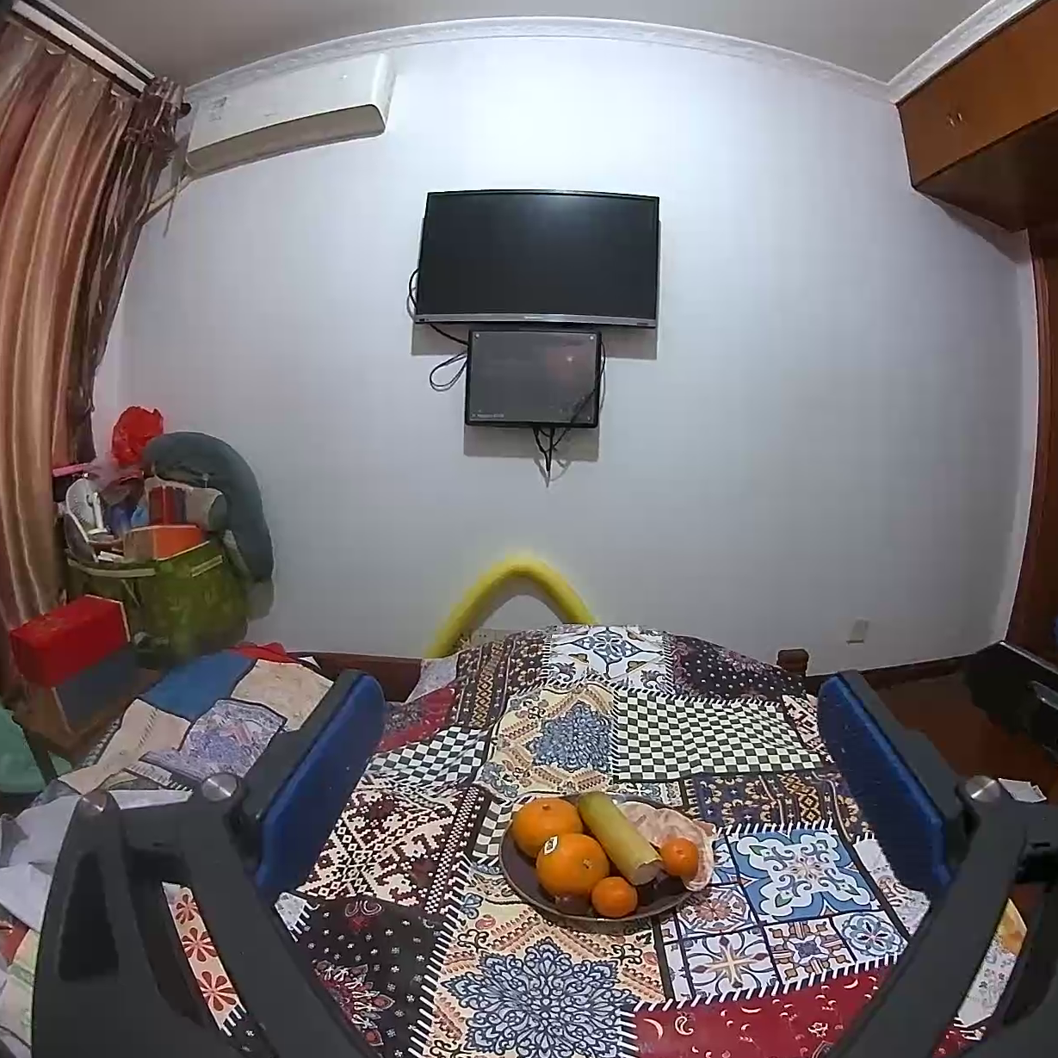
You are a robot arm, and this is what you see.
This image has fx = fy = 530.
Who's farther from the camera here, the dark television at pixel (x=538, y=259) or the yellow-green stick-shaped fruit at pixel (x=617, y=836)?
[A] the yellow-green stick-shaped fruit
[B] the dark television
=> [B]
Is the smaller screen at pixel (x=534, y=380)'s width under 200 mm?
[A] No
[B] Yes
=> [A]
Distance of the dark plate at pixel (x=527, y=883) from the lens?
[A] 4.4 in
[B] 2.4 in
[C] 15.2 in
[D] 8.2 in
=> [C]
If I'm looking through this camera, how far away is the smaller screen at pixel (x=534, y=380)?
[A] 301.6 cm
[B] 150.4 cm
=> [B]
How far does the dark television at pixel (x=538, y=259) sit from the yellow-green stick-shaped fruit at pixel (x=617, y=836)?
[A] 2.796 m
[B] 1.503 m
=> [B]
